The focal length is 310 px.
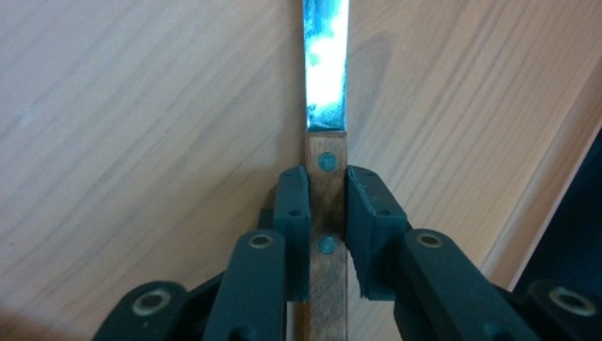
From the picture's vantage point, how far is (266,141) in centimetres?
11.3

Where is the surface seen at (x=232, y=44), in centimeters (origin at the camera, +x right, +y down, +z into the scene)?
(-2.4, -4.3, 10.6)

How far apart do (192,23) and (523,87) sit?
16.5 cm

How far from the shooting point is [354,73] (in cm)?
12.5

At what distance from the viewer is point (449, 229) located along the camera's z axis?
14.9 cm

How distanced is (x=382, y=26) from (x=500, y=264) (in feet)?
0.434

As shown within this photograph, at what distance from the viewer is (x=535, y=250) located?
0.181 metres

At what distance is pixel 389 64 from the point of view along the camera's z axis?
0.131 metres

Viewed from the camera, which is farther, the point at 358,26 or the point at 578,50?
the point at 578,50

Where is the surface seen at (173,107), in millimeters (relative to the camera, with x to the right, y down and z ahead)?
(-42, -21, 100)

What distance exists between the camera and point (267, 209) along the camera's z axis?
103mm

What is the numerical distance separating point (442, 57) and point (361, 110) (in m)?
0.050

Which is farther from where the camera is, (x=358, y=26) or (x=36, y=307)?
(x=358, y=26)

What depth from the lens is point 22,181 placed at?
0.086m

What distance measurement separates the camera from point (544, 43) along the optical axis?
0.544ft

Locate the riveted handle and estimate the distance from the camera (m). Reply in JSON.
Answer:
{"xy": [327, 206], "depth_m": 0.093}

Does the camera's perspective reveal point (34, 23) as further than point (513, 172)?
No

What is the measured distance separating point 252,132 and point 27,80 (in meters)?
0.065
